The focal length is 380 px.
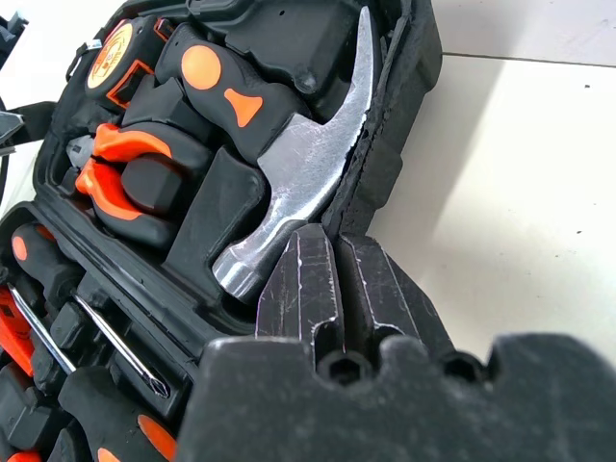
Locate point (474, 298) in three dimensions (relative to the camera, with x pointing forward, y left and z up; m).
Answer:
(0.109, -0.049, -0.020)

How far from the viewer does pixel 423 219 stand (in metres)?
0.123

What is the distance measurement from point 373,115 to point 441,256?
0.155ft

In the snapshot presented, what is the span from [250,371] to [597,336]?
91 mm

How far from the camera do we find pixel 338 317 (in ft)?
0.210

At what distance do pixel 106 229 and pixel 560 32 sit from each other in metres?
0.194

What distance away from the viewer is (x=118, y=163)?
0.205 meters

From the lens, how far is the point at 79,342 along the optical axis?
171mm

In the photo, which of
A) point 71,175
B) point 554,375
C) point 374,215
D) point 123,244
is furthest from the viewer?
point 71,175

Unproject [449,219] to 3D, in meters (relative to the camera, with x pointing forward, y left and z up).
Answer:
(0.119, -0.045, 0.003)

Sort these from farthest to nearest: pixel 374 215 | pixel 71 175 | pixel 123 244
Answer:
pixel 71 175, pixel 123 244, pixel 374 215

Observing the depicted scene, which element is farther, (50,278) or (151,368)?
(50,278)

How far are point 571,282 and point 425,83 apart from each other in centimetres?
6.9

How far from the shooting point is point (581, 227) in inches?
3.98

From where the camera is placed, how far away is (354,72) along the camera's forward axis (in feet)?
0.377

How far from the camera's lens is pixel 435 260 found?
0.117 m

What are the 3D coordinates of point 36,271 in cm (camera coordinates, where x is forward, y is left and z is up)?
(19.9, 14.1, -2.3)

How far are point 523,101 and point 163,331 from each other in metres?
0.145

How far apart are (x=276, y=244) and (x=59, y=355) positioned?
0.405 feet

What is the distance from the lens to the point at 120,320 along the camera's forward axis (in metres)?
0.164

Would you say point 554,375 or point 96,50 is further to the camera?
point 96,50

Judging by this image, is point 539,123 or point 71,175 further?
point 71,175

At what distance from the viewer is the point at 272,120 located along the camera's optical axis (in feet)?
0.456
